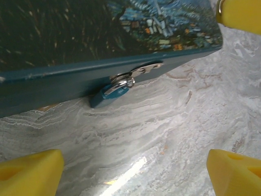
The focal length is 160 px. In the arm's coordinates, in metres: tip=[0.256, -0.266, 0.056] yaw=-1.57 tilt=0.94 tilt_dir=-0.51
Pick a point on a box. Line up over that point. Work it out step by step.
Box: at (61, 77)
Spot straight below the gripper: (103, 157)
Gap right in the picture ≈ -0.049 m
Gap up in the picture ≈ 0.028 m
Picture right, in the arm's axes = (cos(yaw), sin(yaw)) = (cos(-1.57), sin(-1.57)) = (0.001, -1.000)
Picture up, in the arm's axes = (-sin(yaw), cos(yaw)) = (1.000, 0.001)
Move = gap right · picture right + gap up · picture up = -0.049 · (0.001, -1.000) + 0.028 · (1.000, 0.001) = (0.028, 0.049) m
New position = tip + move = (0.256, -0.266) + (0.028, 0.049) = (0.284, -0.217) m
Length of the move = √(0.028² + 0.049²) = 0.056 m
Lined up to begin with (within 0.02 m)? 0.056 ≥ 0.02, so no
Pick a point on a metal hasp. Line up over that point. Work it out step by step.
Metal hasp: at (143, 69)
Spot straight below the gripper: (103, 157)
Gap right in the picture ≈ -0.008 m, ignoring height (the point only appears right of the landing spot because of the viewpoint)
Gap up in the picture ≈ 0.046 m
Picture right, in the arm's axes = (cos(yaw), sin(yaw)) = (cos(-1.57), sin(-1.57)) = (0.001, -1.000)
Picture up, in the arm's axes = (-sin(yaw), cos(yaw)) = (1.000, 0.001)
Move = gap right · picture right + gap up · picture up = -0.008 · (0.001, -1.000) + 0.046 · (1.000, 0.001) = (0.046, 0.008) m
New position = tip + move = (0.256, -0.266) + (0.046, 0.008) = (0.302, -0.258) m
Length of the move = √(0.046² + 0.008²) = 0.047 m
Lined up to begin with (within 0.02 m)? 0.047 ≥ 0.02, so no
